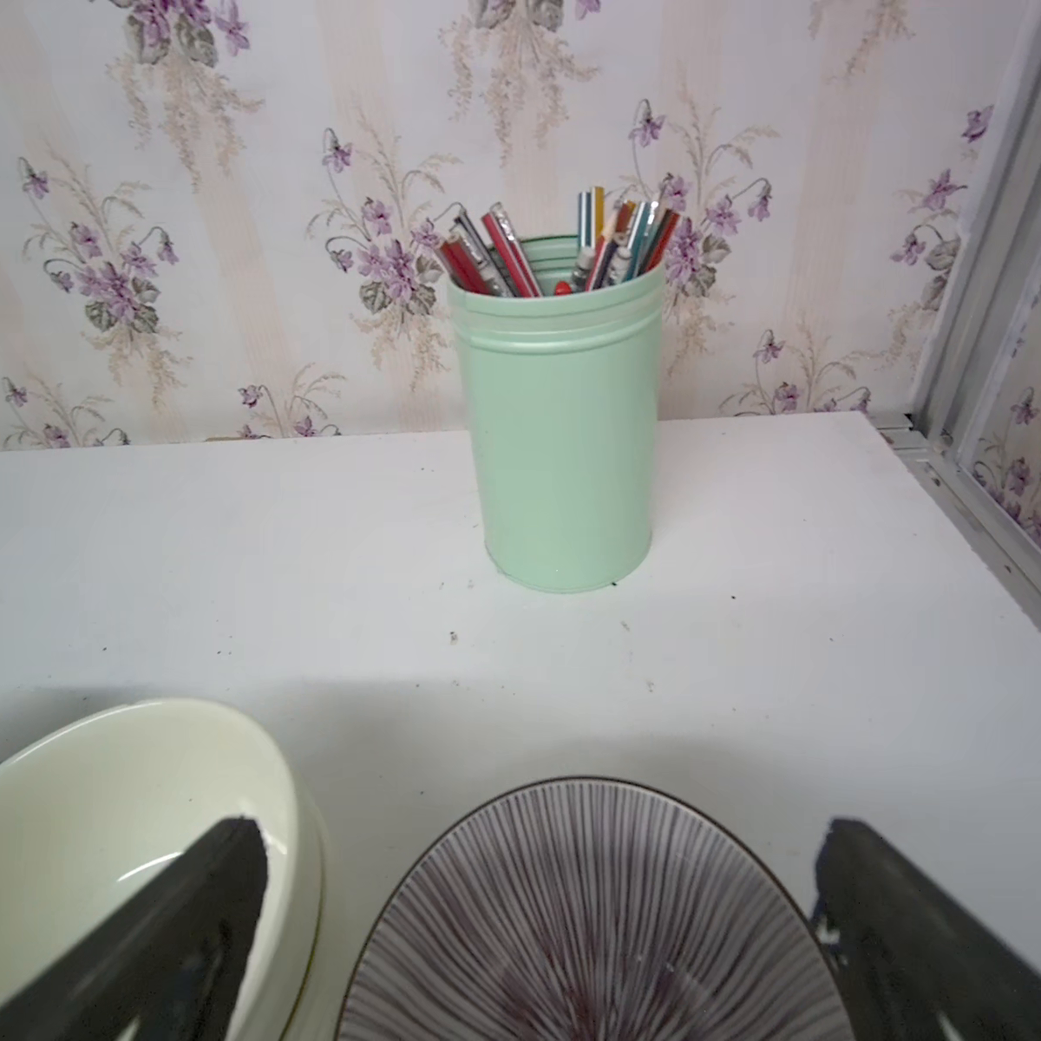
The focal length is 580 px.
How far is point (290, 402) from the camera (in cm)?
51.6
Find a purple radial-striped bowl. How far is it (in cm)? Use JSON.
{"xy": [584, 919], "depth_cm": 17.4}
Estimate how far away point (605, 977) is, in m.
0.169
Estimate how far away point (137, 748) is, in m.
0.183
